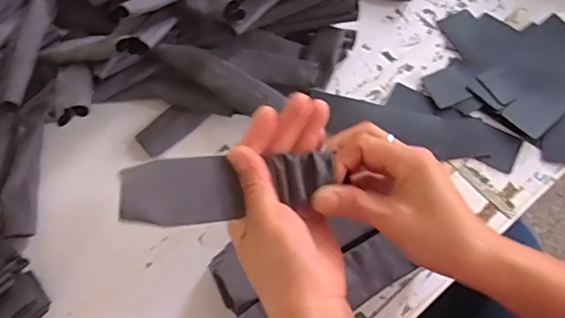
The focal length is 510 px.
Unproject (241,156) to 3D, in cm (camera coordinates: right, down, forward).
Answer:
(-2.8, -0.3, 34.9)

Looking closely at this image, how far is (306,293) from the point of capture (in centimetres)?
34.0

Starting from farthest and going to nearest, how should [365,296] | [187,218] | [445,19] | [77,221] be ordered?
[445,19] > [77,221] > [365,296] > [187,218]

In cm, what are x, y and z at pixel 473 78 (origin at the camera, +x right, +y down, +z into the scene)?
(22.1, -9.3, 58.2)

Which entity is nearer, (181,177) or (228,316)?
(181,177)

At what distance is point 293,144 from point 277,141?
1.4 cm

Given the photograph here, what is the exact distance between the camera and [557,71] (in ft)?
1.93

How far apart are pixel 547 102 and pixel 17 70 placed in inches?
22.94

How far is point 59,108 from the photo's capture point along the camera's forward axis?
47.3 centimetres

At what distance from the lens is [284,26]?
22.61 inches

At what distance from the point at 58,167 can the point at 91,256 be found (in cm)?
10.2

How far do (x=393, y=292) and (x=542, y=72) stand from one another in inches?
12.33

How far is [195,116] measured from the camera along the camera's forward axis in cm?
57.1

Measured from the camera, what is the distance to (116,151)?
56.3 cm

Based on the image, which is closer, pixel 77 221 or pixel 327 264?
pixel 327 264

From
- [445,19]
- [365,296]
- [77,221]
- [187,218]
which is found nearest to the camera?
[187,218]

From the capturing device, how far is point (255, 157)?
1.161 feet

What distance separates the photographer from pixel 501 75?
1.907 feet

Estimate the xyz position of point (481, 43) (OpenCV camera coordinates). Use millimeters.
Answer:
(239, -140, 603)

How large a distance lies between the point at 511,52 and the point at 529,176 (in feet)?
0.51

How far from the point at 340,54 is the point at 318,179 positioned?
9.66 inches

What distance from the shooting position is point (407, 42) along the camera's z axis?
609 millimetres

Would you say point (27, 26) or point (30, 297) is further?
point (27, 26)
